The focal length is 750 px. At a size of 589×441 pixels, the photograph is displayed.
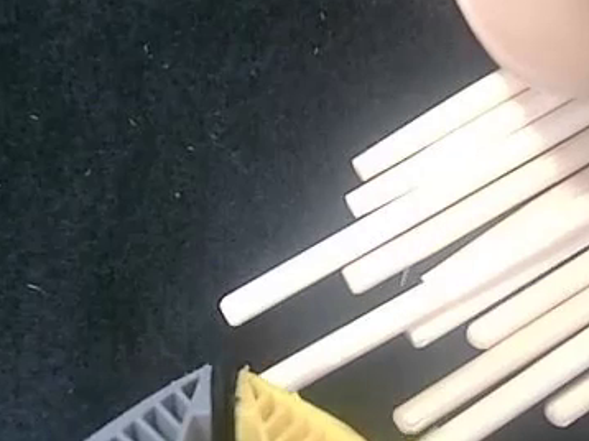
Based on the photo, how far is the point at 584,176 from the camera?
5.51 inches

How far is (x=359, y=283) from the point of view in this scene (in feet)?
0.45

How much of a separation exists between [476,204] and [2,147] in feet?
0.29

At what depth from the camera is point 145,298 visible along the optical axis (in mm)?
138

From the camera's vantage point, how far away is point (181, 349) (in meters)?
0.14

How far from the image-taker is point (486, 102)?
0.462ft

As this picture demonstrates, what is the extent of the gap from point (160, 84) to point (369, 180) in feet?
0.14

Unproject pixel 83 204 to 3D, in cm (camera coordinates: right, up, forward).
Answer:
(-3.9, 0.3, 14.0)

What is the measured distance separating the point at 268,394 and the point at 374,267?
0.03 metres

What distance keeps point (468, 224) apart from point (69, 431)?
82mm

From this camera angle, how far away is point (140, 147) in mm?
142

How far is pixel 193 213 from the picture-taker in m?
0.14

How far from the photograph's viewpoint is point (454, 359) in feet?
0.45

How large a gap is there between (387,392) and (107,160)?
0.221 feet

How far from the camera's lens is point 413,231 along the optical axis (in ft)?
0.45

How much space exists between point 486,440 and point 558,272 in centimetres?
3.4

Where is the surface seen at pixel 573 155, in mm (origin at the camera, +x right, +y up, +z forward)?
(52, 12, 140)

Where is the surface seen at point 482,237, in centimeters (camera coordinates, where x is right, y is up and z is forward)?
(3.5, -0.3, 13.8)
